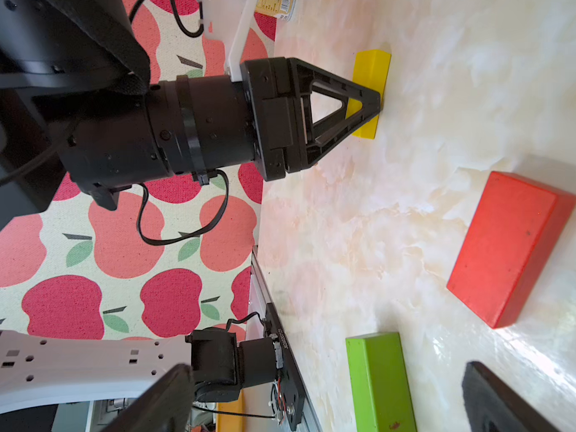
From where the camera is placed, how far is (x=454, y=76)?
152 mm

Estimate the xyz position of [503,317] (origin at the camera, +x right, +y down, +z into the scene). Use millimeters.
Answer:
(94, 42, 112)

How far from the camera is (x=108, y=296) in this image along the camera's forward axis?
0.693m

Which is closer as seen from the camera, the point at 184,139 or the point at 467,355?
the point at 467,355

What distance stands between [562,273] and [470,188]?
55 mm

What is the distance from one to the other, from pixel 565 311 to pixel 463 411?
7.9 centimetres

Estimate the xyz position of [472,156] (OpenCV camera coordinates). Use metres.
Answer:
(0.099, -0.030, 0.140)

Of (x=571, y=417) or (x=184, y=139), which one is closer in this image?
(x=571, y=417)

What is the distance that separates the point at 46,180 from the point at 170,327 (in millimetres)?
666

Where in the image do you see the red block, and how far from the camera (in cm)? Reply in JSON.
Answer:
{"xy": [508, 247], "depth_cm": 10.8}

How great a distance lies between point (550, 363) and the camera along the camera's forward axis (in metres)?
0.103

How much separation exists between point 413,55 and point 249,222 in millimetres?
578

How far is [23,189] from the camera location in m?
0.172

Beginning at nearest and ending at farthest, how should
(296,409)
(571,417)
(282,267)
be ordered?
(571,417)
(296,409)
(282,267)

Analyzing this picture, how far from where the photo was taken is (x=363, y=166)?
9.52 inches

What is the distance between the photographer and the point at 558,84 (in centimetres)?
10.3

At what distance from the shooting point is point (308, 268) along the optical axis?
1.184 feet

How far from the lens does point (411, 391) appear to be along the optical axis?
7.09 inches

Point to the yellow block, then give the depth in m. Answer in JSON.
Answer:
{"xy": [372, 66], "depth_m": 0.209}
